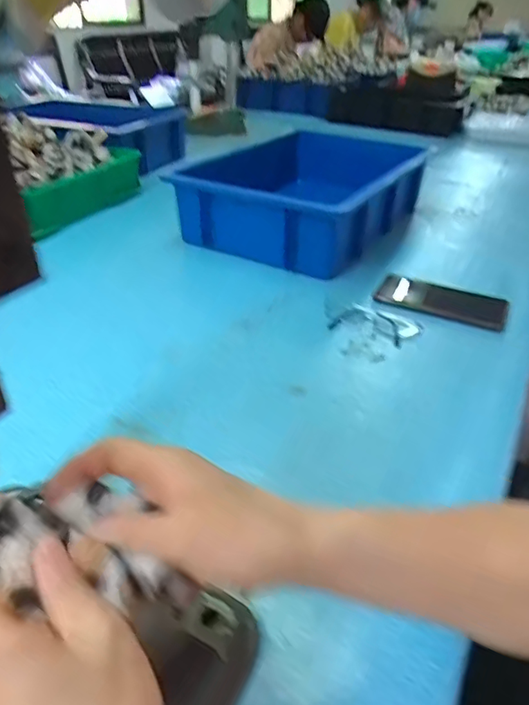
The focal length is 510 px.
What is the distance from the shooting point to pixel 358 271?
2.588 ft

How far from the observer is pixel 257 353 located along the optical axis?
1.915ft

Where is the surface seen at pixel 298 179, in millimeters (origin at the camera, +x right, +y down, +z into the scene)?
(74, -377, 1117)

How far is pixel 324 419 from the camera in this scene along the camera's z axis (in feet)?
1.665

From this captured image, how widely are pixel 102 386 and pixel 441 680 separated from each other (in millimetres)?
398

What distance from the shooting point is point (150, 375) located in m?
0.557

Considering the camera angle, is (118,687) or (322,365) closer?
(118,687)

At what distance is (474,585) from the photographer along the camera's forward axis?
0.256 meters

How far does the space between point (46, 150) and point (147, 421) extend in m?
0.679

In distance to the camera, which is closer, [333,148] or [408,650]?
[408,650]

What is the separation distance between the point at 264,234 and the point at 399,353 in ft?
0.917

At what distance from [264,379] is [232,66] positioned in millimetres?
1270

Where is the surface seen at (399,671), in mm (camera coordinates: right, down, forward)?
(80, 189, 303)

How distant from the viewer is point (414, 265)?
2.716 ft

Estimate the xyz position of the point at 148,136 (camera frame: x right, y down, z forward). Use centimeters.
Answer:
(-24.9, -46.8, 110.8)

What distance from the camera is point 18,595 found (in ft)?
0.645

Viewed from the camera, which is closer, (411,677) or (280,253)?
(411,677)

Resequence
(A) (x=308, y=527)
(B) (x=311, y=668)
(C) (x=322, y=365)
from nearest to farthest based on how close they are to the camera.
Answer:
(A) (x=308, y=527), (B) (x=311, y=668), (C) (x=322, y=365)

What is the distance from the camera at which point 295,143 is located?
3.566 feet

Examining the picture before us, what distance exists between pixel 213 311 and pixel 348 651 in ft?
1.465

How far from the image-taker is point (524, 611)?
25.9 centimetres

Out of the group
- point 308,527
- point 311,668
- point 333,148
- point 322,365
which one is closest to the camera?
point 308,527

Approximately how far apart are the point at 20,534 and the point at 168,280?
0.558 meters
